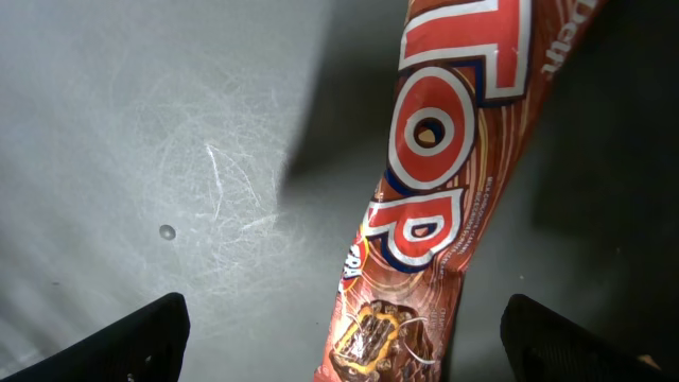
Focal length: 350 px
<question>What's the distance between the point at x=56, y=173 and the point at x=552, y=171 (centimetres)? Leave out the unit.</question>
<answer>17.9</answer>
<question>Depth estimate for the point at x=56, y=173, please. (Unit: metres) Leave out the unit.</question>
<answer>0.132</answer>
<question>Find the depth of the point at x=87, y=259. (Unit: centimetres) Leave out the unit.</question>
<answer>14.7</answer>
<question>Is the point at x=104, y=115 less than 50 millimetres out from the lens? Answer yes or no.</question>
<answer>No.</answer>
